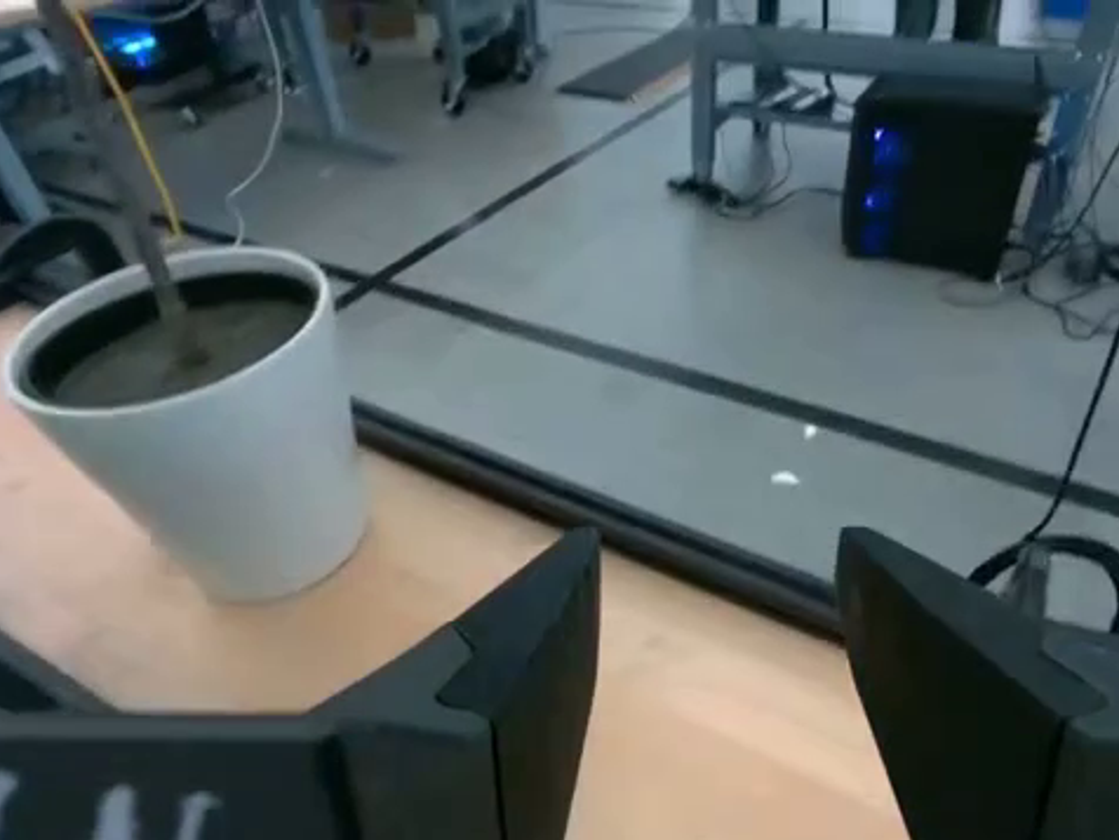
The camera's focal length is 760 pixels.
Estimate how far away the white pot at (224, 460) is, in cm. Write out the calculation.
Physical size ≈ 12.4 cm
Edges: (122, 507), (330, 299)
Size in the image = √((330 − 122)² + (507 − 299)²) = 294 px
Distance = focal length × physical size ÷ size in the image = 760 × 12.4 ÷ 294 = 32.1 cm
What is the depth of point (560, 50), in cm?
415.1
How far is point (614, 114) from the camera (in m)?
3.390
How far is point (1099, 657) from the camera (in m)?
0.067
